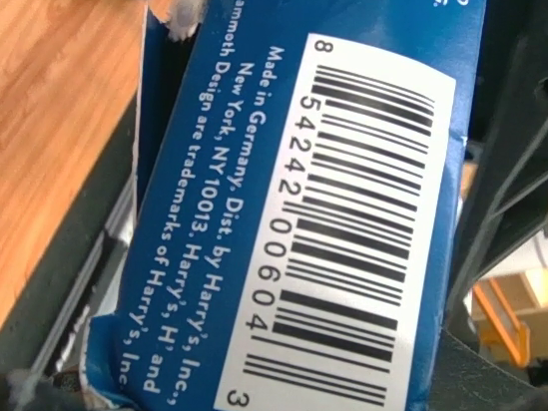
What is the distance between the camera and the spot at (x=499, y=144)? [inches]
about 7.7in

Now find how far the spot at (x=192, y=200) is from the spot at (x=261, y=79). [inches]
about 0.7in

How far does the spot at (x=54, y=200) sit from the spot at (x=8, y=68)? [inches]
about 3.1in

